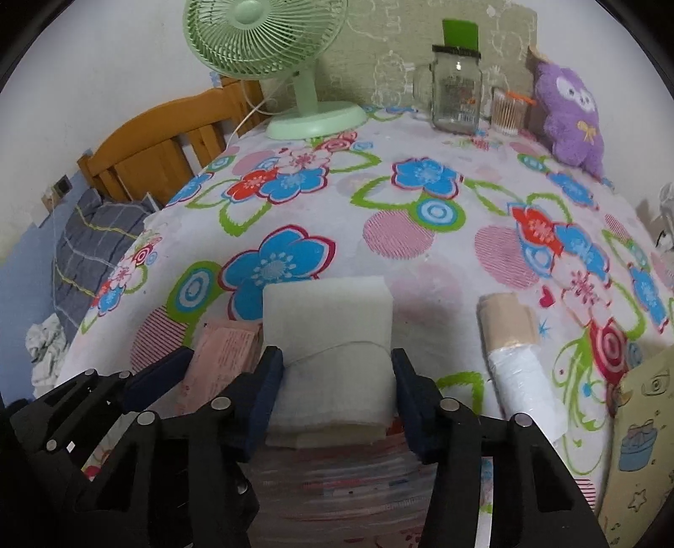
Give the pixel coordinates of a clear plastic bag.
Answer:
[337, 476]

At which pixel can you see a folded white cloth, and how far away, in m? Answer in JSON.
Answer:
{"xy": [329, 337], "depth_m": 0.116}

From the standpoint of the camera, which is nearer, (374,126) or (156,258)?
(156,258)

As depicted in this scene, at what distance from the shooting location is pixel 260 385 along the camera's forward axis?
86 millimetres

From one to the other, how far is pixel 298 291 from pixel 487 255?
13.5 centimetres

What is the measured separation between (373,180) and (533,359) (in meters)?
0.206

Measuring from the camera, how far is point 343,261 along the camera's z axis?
0.579 ft

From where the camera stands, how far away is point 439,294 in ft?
0.495

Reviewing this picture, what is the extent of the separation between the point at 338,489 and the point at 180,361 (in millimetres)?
110

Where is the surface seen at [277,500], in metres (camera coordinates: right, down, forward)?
(-0.028, 0.102, 0.092)

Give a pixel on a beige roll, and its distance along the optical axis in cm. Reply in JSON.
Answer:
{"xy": [512, 350], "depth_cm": 10.6}

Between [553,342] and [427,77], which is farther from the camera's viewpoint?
[427,77]

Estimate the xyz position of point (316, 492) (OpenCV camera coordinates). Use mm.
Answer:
(-9, 95, 94)

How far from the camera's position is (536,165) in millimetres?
245

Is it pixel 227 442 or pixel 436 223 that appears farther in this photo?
pixel 436 223

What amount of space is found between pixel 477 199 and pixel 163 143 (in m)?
0.771

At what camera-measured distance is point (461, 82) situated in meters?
0.240

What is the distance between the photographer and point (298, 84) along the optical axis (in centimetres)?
31.3

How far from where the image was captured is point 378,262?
0.564ft

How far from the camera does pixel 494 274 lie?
0.502 ft
